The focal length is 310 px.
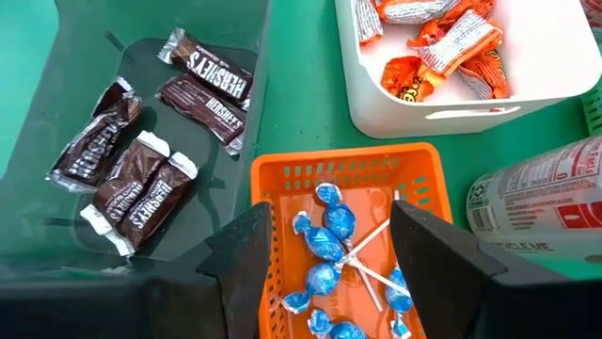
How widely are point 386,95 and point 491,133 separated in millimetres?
138

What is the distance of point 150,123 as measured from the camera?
240 mm

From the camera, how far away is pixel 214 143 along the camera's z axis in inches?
9.36

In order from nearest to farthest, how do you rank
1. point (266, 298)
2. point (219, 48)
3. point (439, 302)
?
point (439, 302) → point (266, 298) → point (219, 48)

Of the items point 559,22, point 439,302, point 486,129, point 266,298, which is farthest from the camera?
point 486,129

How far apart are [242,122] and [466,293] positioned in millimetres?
190

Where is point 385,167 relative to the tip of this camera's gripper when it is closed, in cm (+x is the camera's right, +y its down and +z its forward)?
(4.5, -1.9, 8.9)

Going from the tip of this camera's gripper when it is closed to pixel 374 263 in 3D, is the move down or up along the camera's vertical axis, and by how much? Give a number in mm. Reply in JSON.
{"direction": "down", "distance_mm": 49}

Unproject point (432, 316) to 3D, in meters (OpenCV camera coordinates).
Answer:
(0.035, 0.039, 0.080)

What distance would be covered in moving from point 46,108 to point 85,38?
5.8 centimetres

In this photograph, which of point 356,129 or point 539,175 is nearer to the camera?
point 539,175

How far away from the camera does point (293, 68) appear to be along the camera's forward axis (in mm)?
259

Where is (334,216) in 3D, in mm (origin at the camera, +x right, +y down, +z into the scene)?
(24, 32, 209)

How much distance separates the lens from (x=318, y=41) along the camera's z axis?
0.874ft

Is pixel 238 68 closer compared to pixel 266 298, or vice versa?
pixel 266 298

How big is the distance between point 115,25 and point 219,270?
0.247m

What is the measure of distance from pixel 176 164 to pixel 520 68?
0.861ft

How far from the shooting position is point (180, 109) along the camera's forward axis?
23.0 cm

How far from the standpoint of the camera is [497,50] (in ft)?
0.809

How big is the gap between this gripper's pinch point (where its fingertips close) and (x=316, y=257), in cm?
11.8

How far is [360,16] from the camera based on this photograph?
0.245 meters

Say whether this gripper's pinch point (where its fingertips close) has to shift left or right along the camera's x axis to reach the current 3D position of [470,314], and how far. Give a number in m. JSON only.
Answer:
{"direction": "right", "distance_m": 0.026}

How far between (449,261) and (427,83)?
0.190 metres

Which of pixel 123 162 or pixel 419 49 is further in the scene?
pixel 419 49

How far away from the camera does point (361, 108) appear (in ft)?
0.700

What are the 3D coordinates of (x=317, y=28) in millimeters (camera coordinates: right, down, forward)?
(16, -124, 270)

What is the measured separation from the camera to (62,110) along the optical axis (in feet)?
0.657
